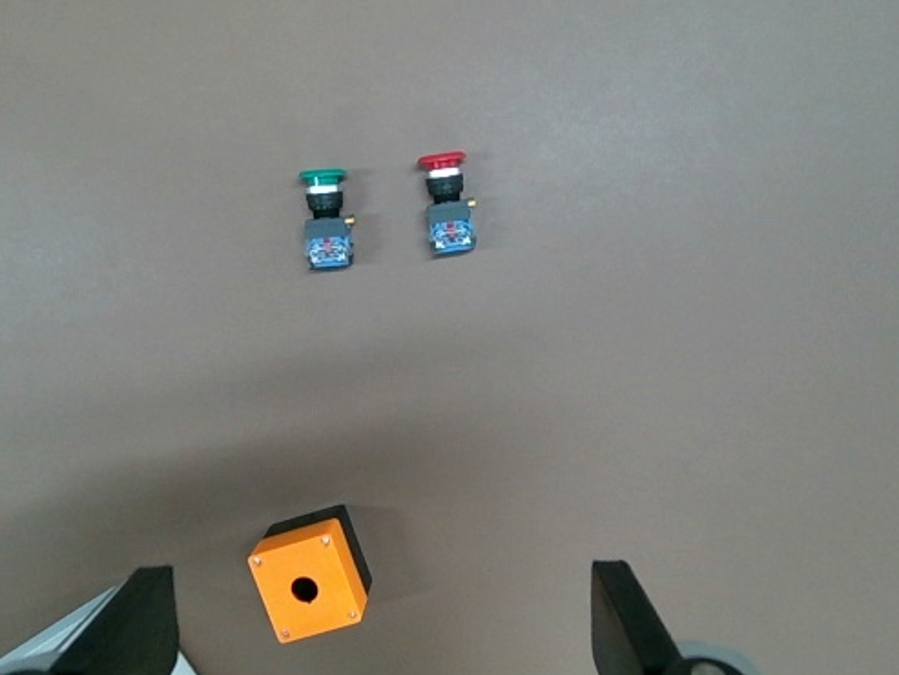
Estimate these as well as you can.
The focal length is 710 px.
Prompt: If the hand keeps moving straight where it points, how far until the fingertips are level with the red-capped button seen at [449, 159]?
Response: 402 millimetres

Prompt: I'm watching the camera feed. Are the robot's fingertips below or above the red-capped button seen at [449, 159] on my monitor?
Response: below

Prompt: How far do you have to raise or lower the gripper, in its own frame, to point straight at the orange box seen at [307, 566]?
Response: 182 millimetres down

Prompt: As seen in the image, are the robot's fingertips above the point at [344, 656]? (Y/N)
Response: Y

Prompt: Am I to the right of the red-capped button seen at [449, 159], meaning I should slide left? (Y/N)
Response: N

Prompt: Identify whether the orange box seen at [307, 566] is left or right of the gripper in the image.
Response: left

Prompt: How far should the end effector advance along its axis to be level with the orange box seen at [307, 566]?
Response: 378 millimetres

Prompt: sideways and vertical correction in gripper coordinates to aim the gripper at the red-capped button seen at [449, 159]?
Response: 29 millimetres right and 137 millimetres up

